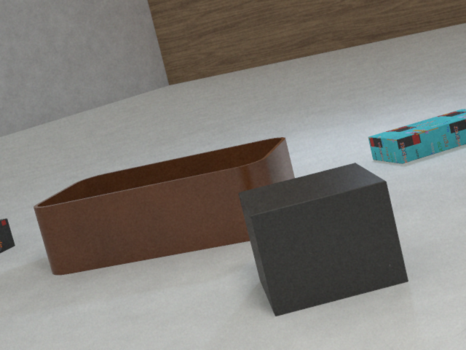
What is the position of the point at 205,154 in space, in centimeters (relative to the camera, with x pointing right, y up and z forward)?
(-3.8, 2.9, 126.5)

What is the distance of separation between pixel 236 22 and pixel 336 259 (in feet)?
14.54

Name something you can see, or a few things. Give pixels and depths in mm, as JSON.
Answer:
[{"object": "box", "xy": [323, 238], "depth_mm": 775}]

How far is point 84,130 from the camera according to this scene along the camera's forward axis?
349.9 cm

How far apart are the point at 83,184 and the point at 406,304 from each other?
0.67 m

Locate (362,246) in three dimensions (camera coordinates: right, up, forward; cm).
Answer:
(11.0, -6.1, 77.8)

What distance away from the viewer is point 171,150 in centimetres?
216.8

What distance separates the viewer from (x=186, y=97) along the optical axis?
400.2 centimetres

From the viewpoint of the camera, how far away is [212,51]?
207.06 inches

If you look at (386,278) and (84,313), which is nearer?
(386,278)

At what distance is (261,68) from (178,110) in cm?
151.1

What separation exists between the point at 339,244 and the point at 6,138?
12.116 ft

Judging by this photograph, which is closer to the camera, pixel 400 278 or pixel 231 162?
pixel 400 278

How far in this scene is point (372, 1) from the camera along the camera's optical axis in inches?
181.34

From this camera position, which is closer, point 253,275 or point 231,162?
point 253,275

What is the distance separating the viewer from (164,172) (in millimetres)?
1284

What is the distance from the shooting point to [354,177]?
81.8cm

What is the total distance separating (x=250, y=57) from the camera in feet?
16.80
